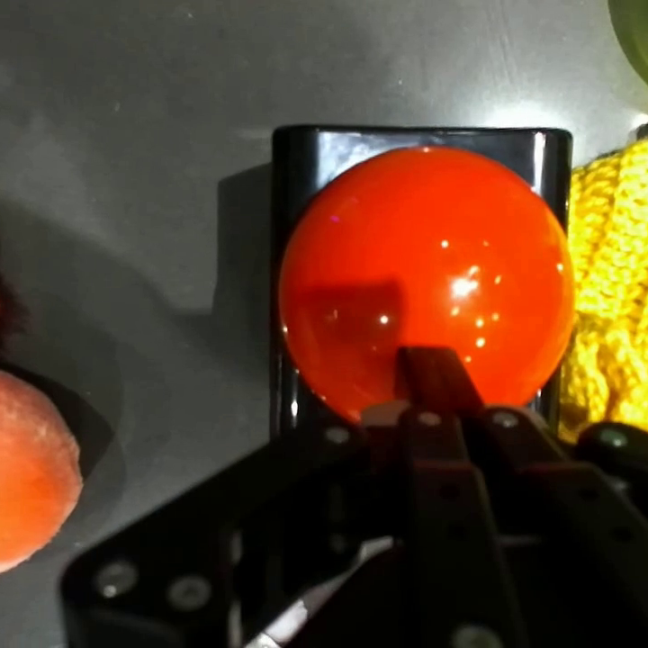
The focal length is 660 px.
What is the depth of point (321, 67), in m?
0.278
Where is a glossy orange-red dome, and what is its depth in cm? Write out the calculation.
Position in the image: (426, 266)
Endpoints: (279, 293), (570, 267)
Size in the image = √((570 − 279)² + (293 − 267)²) = 292 px
Actual size ≈ 8.2 cm
Depth = focal length × actual size / size in the image = 660 × 8.2 / 292 = 18.5 cm
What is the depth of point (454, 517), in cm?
9.2
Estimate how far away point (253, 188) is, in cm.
28.5
